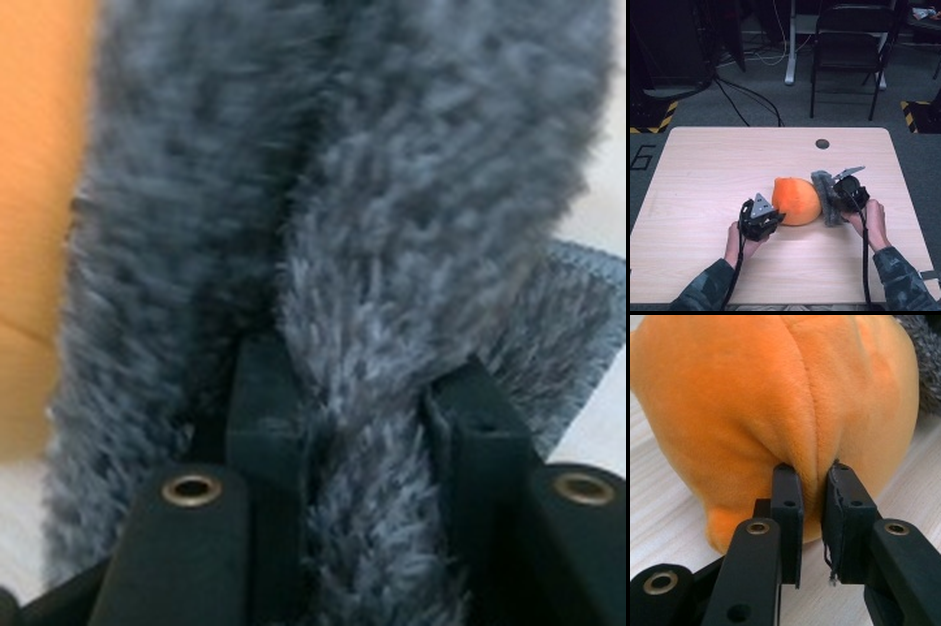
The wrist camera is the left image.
### Can you tell how far the spot at (562, 111) is from the camera (centimetres)? Round it.
Around 8 centimeters.

### How far from the camera would you say the grey fur at (377, 267) is (centimetres)? Round it.
Around 8 centimeters.

### the camera and the spot at (154, 105) less than 6.2 centimeters apart?
No.

### How far into the scene is the spot at (487, 481), counting from the camera (centimetres)? Round it.
Around 8 centimeters.

